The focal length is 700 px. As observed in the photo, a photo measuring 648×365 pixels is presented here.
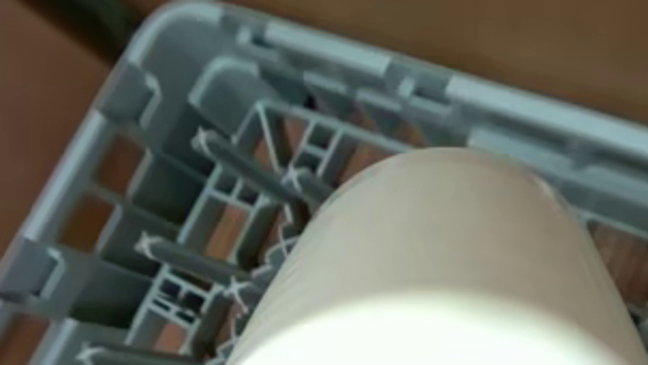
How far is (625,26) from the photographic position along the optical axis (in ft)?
0.65

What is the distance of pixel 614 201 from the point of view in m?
0.28

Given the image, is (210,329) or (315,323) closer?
(315,323)

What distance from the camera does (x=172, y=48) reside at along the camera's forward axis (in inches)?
14.21

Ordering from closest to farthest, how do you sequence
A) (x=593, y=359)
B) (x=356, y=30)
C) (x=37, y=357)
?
1. (x=593, y=359)
2. (x=356, y=30)
3. (x=37, y=357)

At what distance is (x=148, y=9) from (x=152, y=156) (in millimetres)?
90

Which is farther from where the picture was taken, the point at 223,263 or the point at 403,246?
the point at 223,263

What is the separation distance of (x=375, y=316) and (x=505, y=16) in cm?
18.0

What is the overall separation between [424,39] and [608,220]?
0.407ft

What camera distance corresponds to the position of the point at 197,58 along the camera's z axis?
371 mm

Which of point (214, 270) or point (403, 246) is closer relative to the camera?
point (403, 246)

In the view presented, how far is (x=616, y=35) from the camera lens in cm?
20.4

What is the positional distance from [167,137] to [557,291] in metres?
0.32

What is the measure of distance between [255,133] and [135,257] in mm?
94

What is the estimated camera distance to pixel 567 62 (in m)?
0.23

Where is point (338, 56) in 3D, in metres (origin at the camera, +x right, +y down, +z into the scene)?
(0.008, -0.055, 0.304)

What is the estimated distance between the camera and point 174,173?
39.0 centimetres

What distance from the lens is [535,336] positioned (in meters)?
0.07

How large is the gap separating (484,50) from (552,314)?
0.20 metres

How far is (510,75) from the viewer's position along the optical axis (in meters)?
0.27

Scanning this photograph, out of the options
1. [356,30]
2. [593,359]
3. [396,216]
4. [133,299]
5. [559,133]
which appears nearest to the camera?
[593,359]

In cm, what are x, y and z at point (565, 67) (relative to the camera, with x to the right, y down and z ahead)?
(8.6, -4.1, 23.8)

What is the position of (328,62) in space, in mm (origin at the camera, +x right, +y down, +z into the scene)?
(3, -54, 315)
